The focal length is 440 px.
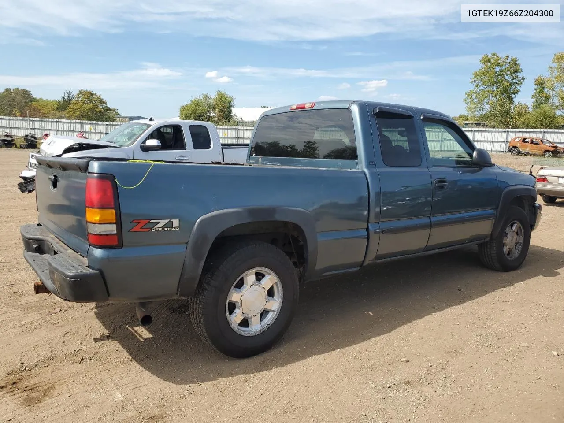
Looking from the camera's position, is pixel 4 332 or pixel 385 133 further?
pixel 385 133

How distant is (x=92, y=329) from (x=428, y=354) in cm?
274

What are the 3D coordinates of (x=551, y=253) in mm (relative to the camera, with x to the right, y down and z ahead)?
(4103, 634, 6695)

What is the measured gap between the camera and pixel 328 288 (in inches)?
193

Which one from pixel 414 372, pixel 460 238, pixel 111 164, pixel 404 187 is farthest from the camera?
pixel 460 238

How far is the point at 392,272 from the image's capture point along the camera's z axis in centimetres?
547

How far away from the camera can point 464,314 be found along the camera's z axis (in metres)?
4.18

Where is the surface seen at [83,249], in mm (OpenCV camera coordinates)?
(-1267, 240, 2807)

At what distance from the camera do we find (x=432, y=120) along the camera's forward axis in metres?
4.75

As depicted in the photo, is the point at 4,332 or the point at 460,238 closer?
the point at 4,332

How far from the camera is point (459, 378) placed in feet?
10.1

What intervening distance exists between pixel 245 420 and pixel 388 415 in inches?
34.1

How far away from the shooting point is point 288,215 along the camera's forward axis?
10.8 feet

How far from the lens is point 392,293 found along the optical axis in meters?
4.75

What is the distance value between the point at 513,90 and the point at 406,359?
169ft

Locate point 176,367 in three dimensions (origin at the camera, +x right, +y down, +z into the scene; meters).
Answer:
(-0.76, 1.12, 3.16)

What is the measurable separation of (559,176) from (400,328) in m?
9.86

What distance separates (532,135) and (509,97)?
16600 mm

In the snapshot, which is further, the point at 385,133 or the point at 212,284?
the point at 385,133

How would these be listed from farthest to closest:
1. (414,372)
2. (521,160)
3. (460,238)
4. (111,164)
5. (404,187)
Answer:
1. (521,160)
2. (460,238)
3. (404,187)
4. (414,372)
5. (111,164)

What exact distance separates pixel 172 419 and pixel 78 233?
1.32 metres

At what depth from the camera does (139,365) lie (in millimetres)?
3178

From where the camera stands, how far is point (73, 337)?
354 cm
